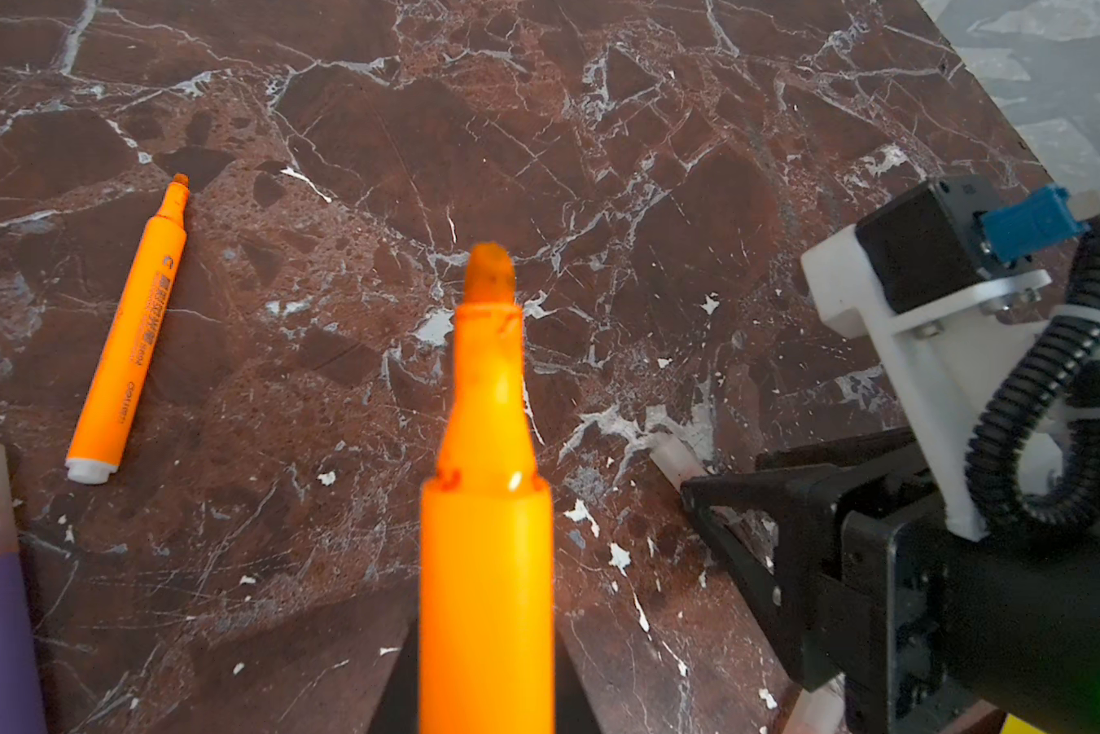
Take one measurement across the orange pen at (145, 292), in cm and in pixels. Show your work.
Physical size: about 12.2 cm
Opposite edges: (85, 483), (183, 175)
Apparent size = sqrt((183 - 85)^2 + (483 - 175)^2) = 323 px
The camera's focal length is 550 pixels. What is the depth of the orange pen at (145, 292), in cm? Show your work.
Distance from the camera = focal length * physical size / apparent size = 550 * 12.2 / 323 = 20.8 cm
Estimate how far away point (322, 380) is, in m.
0.230
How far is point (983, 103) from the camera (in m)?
0.480
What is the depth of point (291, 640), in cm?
19.3
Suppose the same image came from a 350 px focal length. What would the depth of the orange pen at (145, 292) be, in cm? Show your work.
Distance from the camera = focal length * physical size / apparent size = 350 * 12.2 / 323 = 13.2 cm
